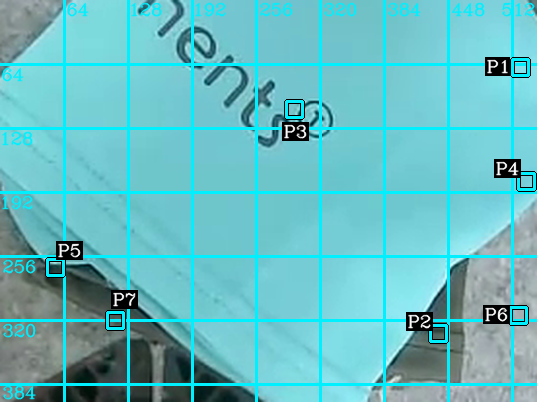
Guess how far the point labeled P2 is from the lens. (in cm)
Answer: about 30.6 cm
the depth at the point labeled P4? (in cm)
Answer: about 29.0 cm
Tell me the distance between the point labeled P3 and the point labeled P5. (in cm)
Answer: about 8.7 cm
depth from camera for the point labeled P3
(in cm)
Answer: about 27.3 cm
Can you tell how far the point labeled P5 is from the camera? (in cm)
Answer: about 25.3 cm
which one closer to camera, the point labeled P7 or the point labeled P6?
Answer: the point labeled P7
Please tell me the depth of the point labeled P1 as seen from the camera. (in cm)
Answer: about 29.8 cm
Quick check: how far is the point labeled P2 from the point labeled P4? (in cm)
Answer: about 5.9 cm
